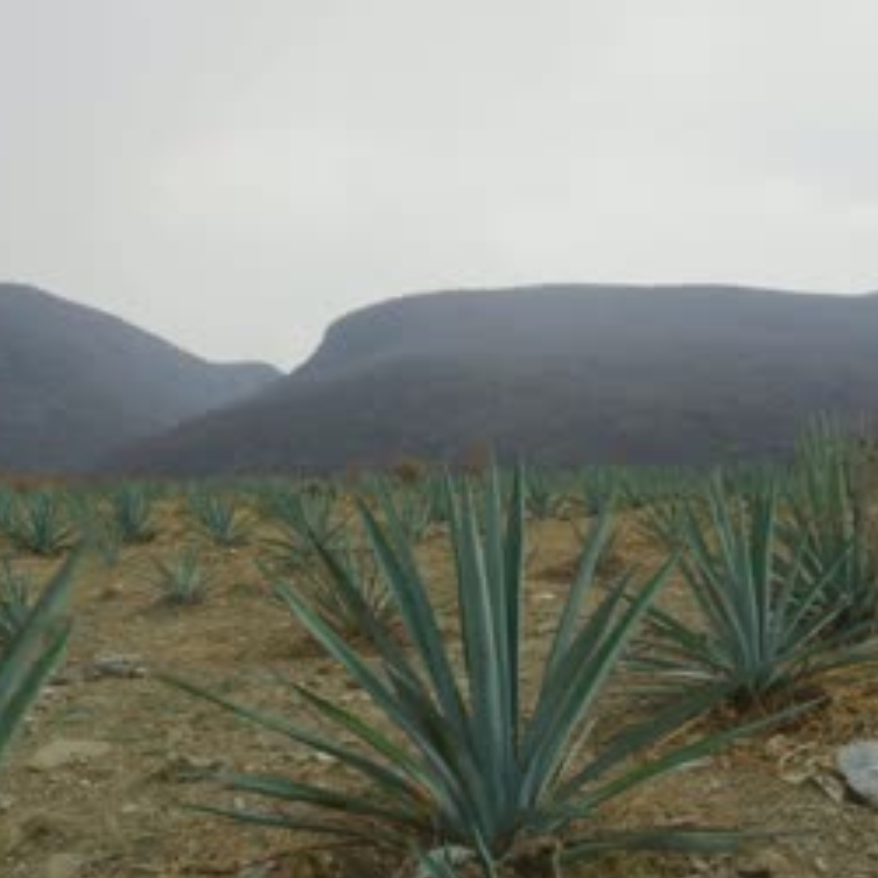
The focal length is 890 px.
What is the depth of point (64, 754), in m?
2.550
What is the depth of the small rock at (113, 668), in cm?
346.3
